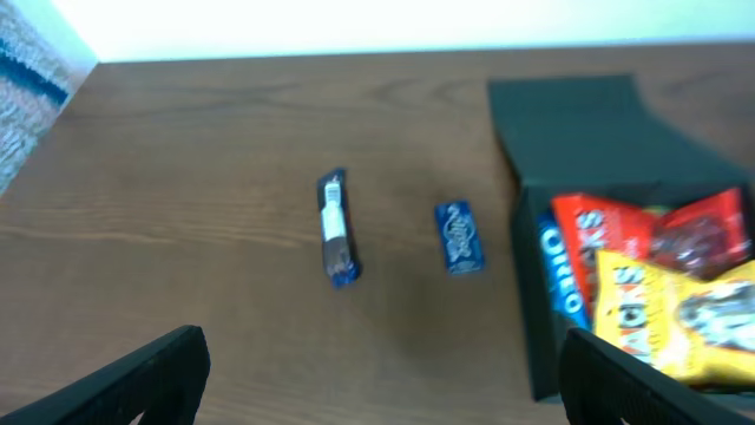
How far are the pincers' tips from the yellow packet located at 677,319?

12.3 inches from the fingertips.

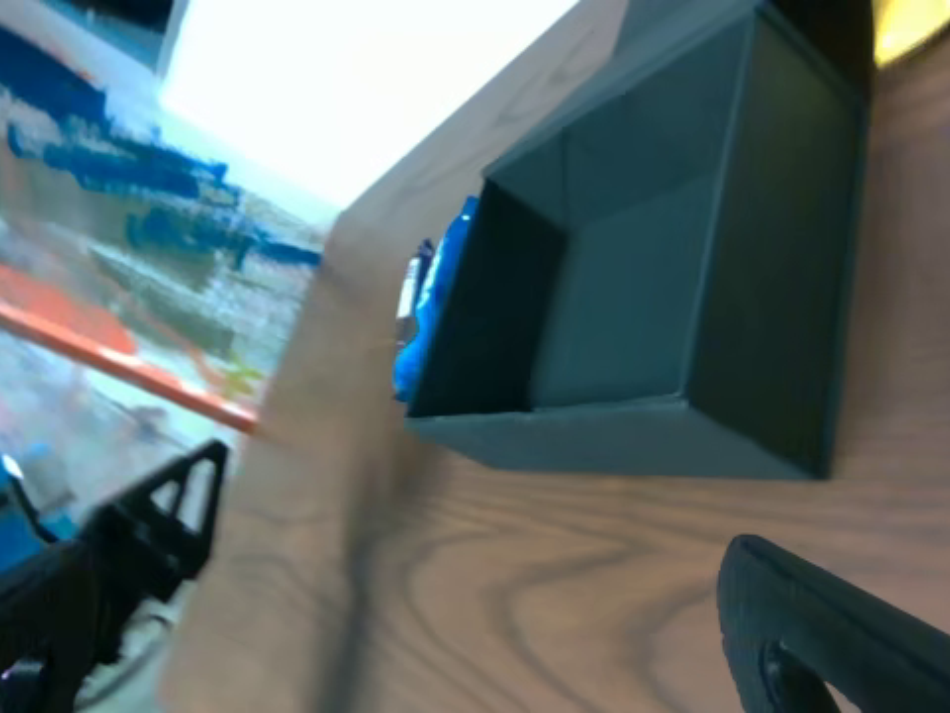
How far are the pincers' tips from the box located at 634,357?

11.2 inches from the fingertips.

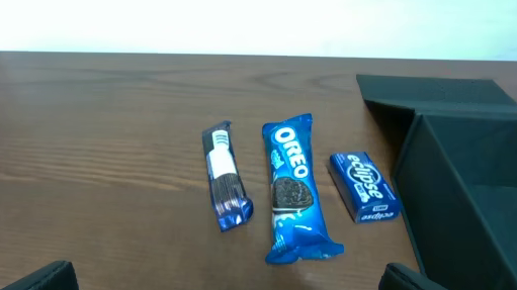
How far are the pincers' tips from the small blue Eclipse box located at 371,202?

9.0 inches from the fingertips.

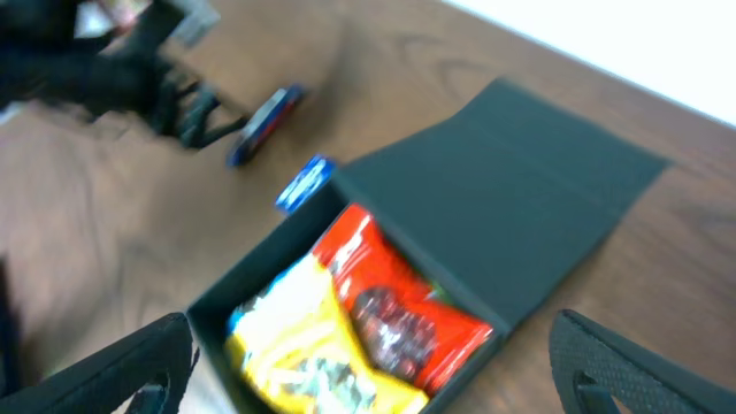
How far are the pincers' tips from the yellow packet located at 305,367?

8.7 inches from the fingertips.

